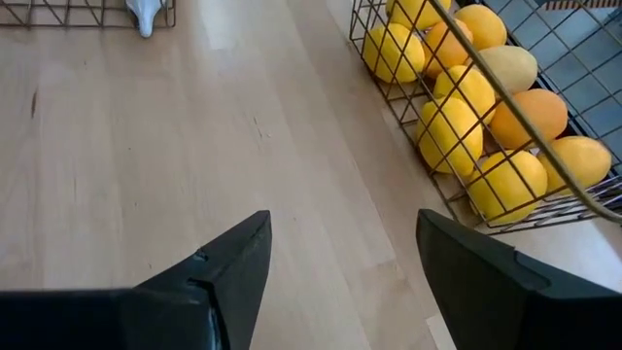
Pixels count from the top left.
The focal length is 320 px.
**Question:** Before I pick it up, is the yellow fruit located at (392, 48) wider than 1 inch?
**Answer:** yep

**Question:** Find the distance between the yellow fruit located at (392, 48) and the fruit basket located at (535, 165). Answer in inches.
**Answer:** around 6.4 inches

